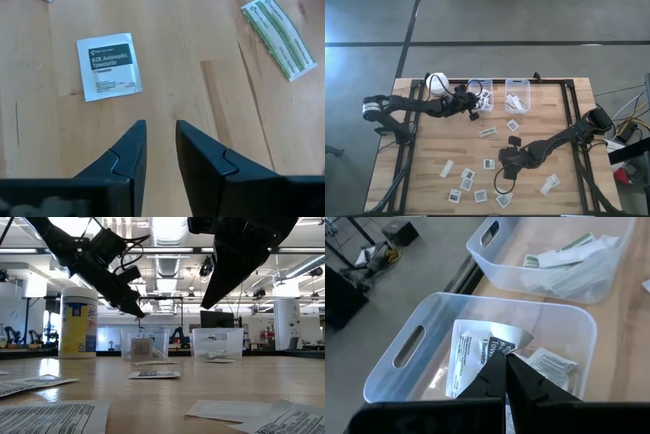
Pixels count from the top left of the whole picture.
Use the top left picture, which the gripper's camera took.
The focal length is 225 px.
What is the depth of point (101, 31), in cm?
20.6
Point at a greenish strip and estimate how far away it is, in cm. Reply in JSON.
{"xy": [279, 37], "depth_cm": 22.4}
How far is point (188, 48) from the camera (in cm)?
21.2
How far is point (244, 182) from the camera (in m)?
0.054
